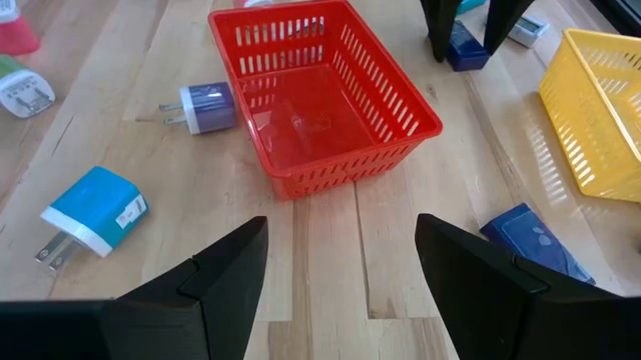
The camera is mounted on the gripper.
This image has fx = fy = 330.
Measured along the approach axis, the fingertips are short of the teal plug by 6 cm.
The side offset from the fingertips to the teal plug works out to 13 cm to the left.
